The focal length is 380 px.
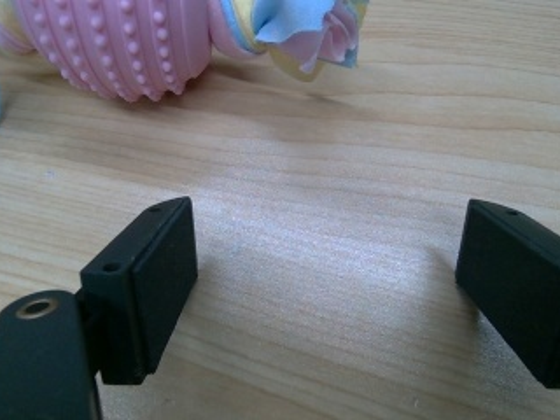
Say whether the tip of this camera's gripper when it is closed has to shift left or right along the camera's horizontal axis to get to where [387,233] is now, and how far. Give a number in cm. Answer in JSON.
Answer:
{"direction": "right", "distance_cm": 1.9}

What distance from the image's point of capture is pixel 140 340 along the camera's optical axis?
6.6cm

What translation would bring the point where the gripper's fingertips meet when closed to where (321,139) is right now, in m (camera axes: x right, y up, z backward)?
(0.001, 0.032, -0.016)

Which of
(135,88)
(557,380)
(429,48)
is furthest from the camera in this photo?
(429,48)

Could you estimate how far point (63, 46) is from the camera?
10.4cm

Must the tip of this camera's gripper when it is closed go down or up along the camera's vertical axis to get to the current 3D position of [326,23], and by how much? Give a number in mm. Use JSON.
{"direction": "up", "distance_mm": 54}

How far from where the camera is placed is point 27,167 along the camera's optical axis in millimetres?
125

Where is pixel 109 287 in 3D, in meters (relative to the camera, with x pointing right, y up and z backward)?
(-0.027, -0.013, -0.062)

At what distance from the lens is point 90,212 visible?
11.6 cm

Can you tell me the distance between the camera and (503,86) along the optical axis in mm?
137

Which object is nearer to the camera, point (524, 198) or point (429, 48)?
point (524, 198)

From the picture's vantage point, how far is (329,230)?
0.112 m

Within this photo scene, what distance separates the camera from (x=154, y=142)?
0.128m

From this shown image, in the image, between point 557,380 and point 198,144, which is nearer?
point 557,380

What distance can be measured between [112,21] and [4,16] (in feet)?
0.128

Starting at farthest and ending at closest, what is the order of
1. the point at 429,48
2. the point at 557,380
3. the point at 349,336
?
the point at 429,48
the point at 349,336
the point at 557,380

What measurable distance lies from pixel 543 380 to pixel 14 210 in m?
0.140

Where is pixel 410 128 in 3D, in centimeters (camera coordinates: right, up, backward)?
(4.5, 2.8, -12.9)

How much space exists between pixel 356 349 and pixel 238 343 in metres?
0.030

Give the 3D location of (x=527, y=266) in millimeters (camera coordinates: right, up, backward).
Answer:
(45, -10, -68)

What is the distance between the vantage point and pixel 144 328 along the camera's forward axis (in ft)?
0.215

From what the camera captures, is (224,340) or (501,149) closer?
(224,340)

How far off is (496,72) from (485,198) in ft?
0.189

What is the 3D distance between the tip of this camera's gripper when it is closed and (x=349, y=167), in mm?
26

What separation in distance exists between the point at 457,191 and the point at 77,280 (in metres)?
0.114

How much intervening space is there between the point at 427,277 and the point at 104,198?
0.325ft

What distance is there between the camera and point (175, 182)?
0.121 meters
